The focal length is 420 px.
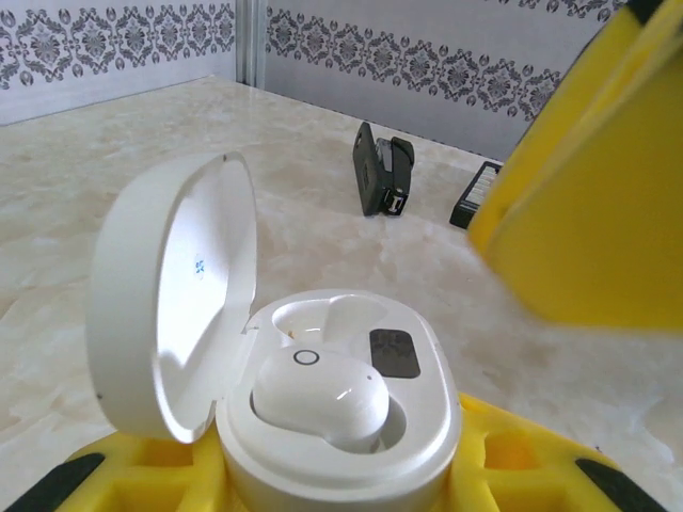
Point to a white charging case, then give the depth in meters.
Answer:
(342,421), 0.059 meters

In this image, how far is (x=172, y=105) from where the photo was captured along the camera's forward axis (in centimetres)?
55.5

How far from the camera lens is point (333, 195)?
0.413 m

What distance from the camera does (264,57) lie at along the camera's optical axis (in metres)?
0.729

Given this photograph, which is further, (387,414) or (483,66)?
(483,66)

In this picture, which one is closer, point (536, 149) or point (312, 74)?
point (536, 149)

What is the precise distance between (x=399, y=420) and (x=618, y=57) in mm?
91

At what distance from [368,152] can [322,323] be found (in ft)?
1.152

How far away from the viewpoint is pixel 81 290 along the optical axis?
268mm

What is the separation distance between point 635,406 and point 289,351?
0.270 m

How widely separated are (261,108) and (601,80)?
0.553 metres

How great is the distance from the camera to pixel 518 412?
23.7cm

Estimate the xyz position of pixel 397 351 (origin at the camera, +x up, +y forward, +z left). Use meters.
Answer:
(-0.017, 0.078, -0.012)

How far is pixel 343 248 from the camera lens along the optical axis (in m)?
0.344

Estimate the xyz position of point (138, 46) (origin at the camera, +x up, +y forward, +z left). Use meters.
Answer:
(0.282, 0.549, 0.259)

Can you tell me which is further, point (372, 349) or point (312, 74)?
point (312, 74)

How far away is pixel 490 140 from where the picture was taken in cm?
62.6

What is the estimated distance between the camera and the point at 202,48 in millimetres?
648
